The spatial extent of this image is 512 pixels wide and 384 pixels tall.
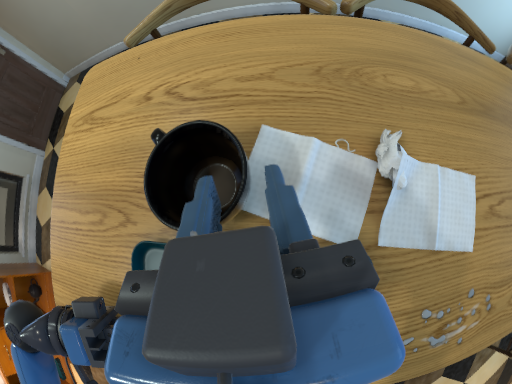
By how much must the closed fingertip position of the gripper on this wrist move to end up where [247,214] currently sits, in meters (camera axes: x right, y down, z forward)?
(0.001, 0.030, 0.087)

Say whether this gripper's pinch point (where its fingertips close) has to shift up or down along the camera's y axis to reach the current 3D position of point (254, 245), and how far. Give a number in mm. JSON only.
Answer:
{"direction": "down", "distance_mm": 17}

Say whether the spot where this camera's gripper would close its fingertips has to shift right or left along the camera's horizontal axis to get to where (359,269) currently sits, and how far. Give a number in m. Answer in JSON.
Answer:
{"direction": "right", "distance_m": 0.045}

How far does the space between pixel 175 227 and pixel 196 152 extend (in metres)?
0.099

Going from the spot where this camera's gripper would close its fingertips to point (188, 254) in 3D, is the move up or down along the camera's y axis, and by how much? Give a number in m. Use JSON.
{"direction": "down", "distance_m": 0.020}

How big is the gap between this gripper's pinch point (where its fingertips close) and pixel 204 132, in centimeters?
8.6

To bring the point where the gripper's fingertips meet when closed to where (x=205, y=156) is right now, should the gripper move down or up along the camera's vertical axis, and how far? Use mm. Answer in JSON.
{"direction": "up", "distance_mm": 38}

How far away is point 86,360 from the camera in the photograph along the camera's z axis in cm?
12.4

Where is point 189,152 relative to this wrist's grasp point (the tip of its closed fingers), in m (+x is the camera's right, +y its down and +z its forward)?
(-0.065, -0.041, 0.077)

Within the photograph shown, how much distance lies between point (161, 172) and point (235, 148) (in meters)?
0.083

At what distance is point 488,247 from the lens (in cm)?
17.7

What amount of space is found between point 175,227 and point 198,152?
10.0 centimetres

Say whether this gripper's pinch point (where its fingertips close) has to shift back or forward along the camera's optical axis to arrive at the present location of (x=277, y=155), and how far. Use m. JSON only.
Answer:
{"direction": "forward", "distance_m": 0.091}

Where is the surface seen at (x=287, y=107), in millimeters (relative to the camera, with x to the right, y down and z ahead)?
(40, -108, 258)

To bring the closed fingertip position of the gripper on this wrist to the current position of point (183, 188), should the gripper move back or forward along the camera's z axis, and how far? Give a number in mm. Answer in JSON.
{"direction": "forward", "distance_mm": 87}

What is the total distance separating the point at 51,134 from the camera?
1.452 metres

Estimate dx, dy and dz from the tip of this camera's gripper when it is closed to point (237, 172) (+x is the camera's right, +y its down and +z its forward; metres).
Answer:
(-0.010, -0.018, 0.085)

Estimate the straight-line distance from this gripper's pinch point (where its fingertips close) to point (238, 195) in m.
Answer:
0.016

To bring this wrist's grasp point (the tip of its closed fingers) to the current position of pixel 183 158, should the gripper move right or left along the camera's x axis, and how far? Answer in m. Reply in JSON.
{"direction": "left", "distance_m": 0.073}

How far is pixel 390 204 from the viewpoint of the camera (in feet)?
0.704
